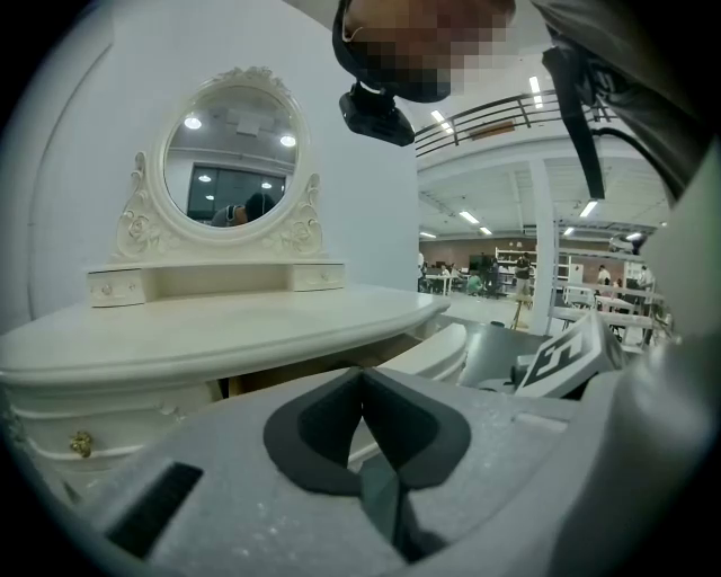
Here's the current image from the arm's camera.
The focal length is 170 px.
Is point 367,290 more than 300 millimetres from where the picture was taken? Write 1 for yes and 0 for no.
1
How far is point 448,240 away from point 348,256, in mm? Number only.
5190
From where this photo was taken, how far away is point 370,224, in mm? Number only.
762
Answer this for the image: point 265,148 closer to the camera than point 400,258? Write 1 for yes and 0 for no.
1
Looking at this photo, what's the depth of point 448,240, in mm? Number only.
4878
Figure out whether point 322,314 or point 348,256 is nearer the camera.
point 322,314
How far is point 322,314 away from point 370,224, in mm? Number only.
610
